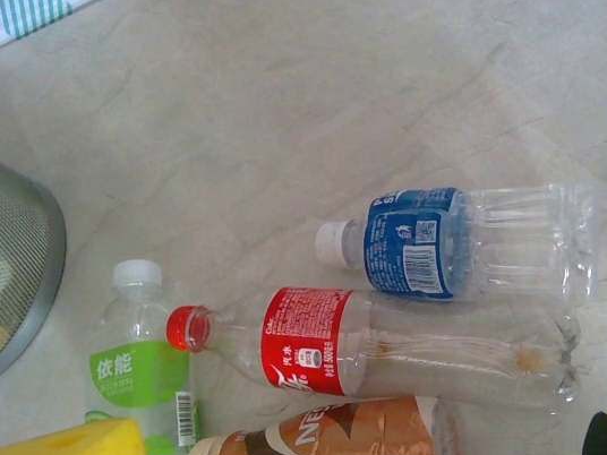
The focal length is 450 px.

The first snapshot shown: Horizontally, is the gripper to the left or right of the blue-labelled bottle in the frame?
left
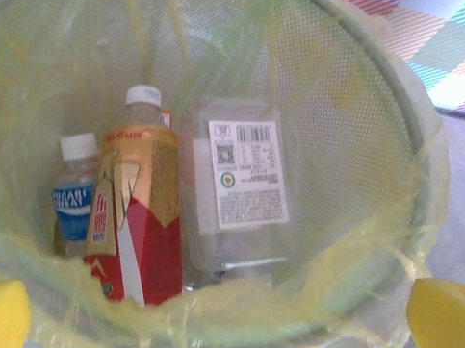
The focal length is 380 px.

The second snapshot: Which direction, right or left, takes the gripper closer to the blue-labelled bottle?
left
